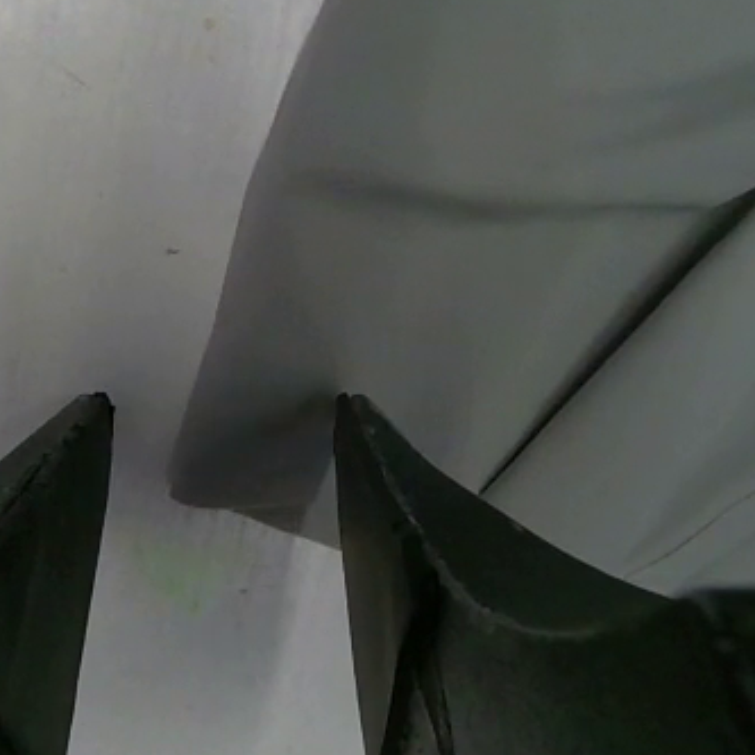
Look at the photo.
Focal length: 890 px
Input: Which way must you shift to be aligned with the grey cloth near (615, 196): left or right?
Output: right
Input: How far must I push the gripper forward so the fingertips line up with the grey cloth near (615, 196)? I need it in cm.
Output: ~3.4 cm
